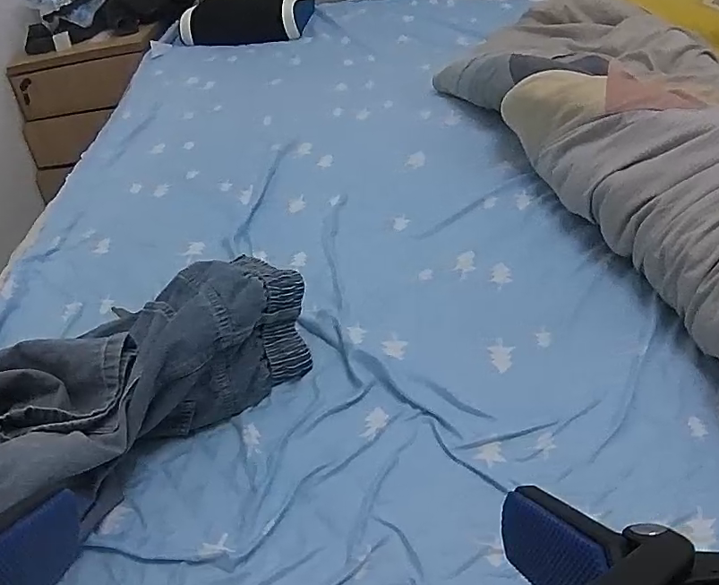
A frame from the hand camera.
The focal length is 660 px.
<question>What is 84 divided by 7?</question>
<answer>84 divided by 7 is 12.</answer>
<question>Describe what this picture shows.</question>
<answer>A bed with a light blue sheet patterned with white trees holds a crumpled grey garment, a bunched-up blanket and a dark rolled-shaped item, with wooden drawers beside it and two blue-padded gripper fingers in the foreground.</answer>
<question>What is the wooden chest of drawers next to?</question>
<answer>The wooden chest of drawers is next to the bed.</answer>
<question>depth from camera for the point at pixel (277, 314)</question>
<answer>65.4 cm</answer>
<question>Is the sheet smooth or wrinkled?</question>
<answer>Wrinkled</answer>
